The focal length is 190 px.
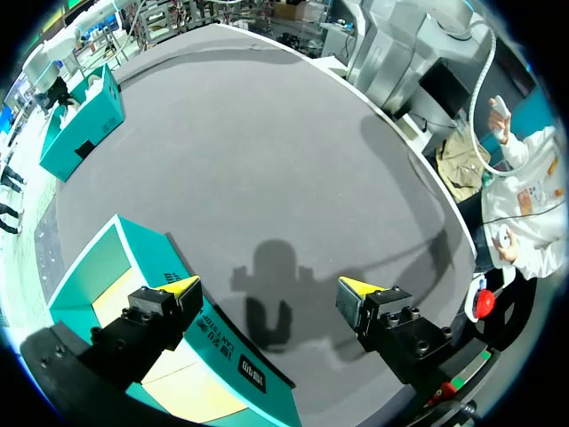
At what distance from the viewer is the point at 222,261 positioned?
11.65 inches

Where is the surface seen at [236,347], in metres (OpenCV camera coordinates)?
(-0.062, 0.199, 0.222)

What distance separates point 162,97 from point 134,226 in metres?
0.428

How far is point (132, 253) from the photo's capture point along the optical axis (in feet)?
0.509

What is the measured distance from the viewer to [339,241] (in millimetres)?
324

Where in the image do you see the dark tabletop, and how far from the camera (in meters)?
[268,170], 0.350 meters

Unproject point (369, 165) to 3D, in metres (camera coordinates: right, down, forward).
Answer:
(0.203, -0.106, 0.378)

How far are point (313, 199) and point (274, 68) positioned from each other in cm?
44.1

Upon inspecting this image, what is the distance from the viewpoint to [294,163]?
1.178 feet

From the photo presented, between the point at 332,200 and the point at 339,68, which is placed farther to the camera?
the point at 339,68

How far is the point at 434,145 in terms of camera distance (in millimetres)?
846

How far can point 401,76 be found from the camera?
498mm

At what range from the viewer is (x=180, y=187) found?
1.061 feet

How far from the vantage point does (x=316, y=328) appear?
0.910 ft

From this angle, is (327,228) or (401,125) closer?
(327,228)

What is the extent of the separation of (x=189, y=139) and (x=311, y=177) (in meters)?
0.273

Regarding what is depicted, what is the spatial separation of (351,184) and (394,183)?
121 millimetres
